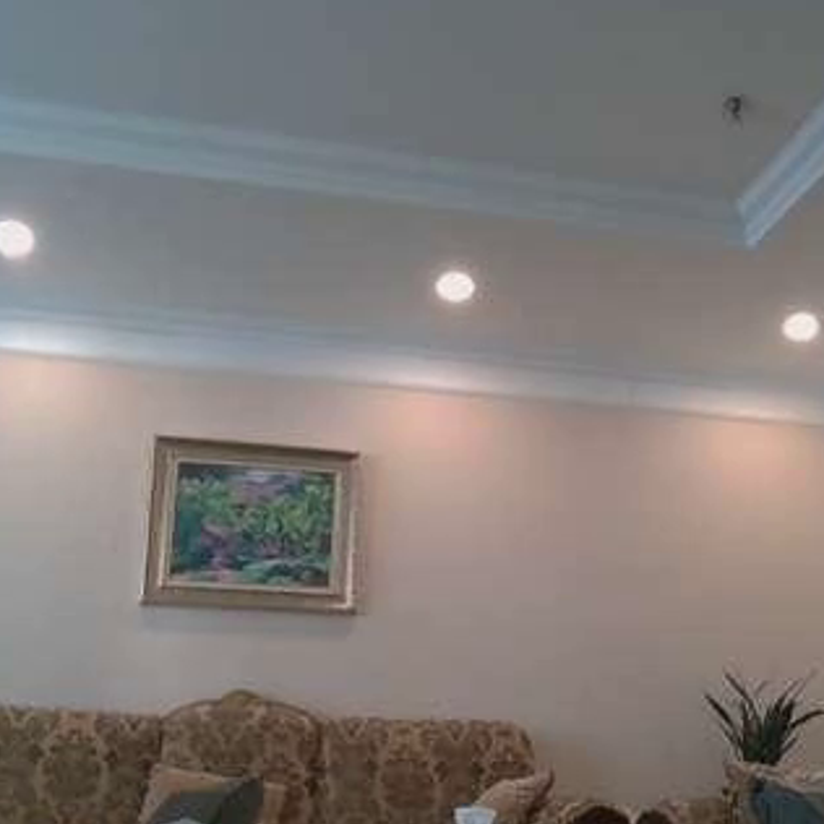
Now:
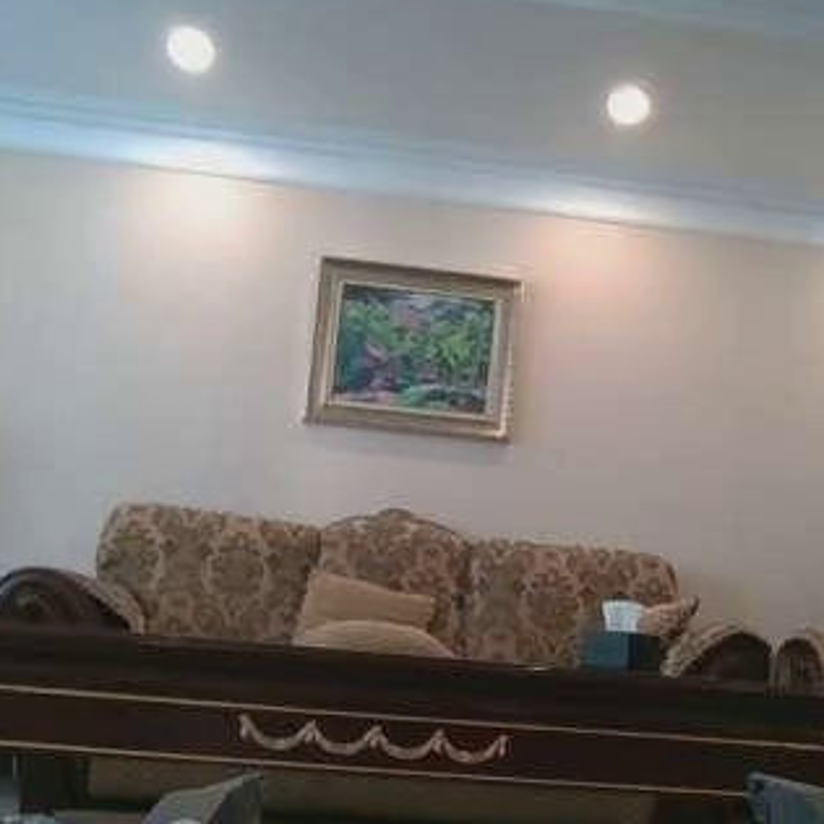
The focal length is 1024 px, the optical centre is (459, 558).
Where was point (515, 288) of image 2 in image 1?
[354, 459]
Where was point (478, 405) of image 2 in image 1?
[322, 578]
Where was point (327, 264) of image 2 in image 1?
[161, 443]
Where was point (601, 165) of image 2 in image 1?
[432, 339]
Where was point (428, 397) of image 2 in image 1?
[271, 573]
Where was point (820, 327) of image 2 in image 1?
[651, 485]
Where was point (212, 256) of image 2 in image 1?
[39, 439]
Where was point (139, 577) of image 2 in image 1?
out of view
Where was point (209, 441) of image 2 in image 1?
[39, 631]
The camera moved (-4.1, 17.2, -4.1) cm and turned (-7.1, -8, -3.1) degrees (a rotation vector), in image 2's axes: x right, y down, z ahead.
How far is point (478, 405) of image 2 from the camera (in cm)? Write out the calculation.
In image 1: (322, 578)
Lens distortion: small
Without the rotation = (322, 578) rotated by (7.1, 8, 3.1) degrees = (468, 447)
Parallax in y = 447 - 405 = 42 px
Pixels from centre = 447 - 558 = -111 px
Depth = (focal length · move down - pixels from centre · move ahead) / parallax = (1024 · 17.2 - (-111) · (-4.1)) / 42 = (17612.8 - 455.1) / 42 = 17157.7 / 42 = 408.5 cm
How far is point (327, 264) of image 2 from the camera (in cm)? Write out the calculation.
In image 1: (161, 443)
Lens distortion: small
Without the rotation = (161, 443) rotated by (7.1, 8, 3.1) degrees = (316, 305)
Parallax in y = 305 - 264 = 41 px
Pixels from centre = 305 - 558 = -253 px
Depth = (focal length · move down - pixels from centre · move ahead) / parallax = (1024 · 17.2 - (-253) · (-4.1)) / 41 = (17612.8 - 1037.3) / 41 = 16575.5 / 41 = 404.3 cm
